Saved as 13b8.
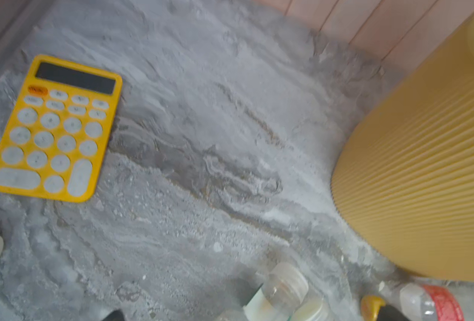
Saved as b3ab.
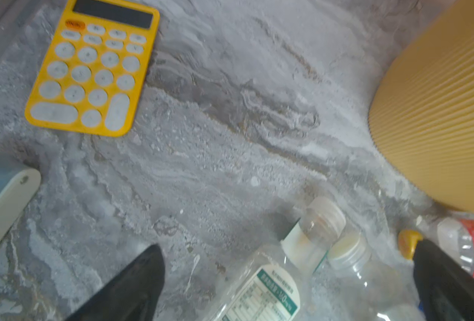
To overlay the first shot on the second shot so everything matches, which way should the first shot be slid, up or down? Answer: Up.
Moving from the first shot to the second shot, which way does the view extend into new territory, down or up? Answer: Down.
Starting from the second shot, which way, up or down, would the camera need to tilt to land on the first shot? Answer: Up.
